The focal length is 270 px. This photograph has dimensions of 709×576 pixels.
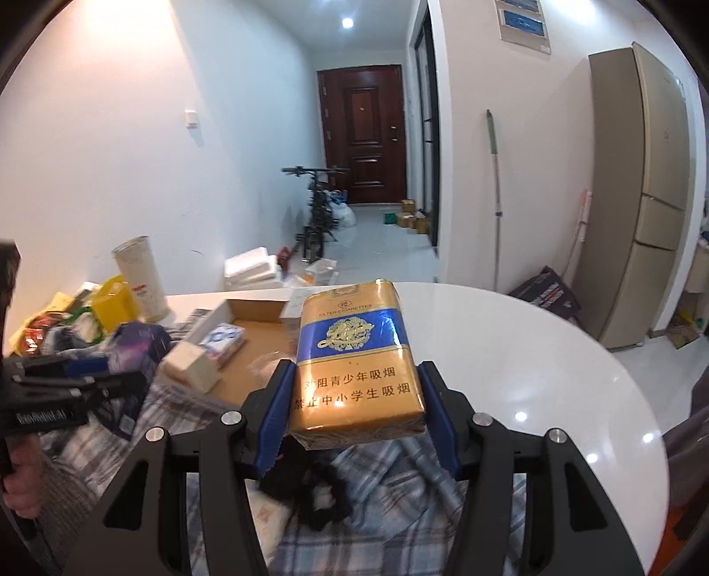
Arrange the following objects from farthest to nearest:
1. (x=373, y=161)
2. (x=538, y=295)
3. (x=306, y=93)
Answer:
(x=373, y=161) > (x=306, y=93) > (x=538, y=295)

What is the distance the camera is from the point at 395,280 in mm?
2048

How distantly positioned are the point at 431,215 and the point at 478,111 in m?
1.47

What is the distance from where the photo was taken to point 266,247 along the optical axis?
6.623ft

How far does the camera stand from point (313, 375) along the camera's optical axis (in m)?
0.11

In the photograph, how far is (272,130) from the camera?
6.305 feet

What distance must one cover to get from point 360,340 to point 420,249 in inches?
98.95

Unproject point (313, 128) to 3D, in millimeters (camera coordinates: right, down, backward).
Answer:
(-521, -2194, -3050)

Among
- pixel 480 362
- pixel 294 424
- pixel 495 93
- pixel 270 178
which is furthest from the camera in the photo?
pixel 270 178

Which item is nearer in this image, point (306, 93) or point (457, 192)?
point (457, 192)

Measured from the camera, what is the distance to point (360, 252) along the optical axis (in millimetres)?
2568

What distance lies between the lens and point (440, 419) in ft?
0.26

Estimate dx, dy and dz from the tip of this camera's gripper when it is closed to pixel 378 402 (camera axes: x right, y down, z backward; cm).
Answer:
(0.8, 0.1, 3.8)

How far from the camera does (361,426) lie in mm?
87

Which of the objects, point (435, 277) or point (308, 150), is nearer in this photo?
point (435, 277)

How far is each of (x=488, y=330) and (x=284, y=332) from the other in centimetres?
31.0

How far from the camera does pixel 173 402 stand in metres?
0.29

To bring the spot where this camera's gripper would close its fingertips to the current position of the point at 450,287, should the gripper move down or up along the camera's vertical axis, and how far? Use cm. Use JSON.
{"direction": "up", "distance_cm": 5.3}

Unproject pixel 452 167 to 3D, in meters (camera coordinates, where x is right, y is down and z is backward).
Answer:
(0.507, -0.657, -1.218)

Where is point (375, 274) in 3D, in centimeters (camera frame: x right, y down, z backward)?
(18.0, -17.8, -217.1)

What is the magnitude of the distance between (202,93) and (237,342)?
145.6cm

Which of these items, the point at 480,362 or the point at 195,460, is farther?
the point at 480,362

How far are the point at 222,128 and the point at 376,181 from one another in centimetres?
290.3

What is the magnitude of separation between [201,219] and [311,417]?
1.42 m

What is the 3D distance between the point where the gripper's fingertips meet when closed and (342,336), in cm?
2.1

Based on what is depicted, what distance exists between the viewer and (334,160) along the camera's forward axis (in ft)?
12.17

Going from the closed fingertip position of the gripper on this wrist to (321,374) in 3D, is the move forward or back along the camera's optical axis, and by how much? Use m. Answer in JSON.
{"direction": "back", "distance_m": 0.024}
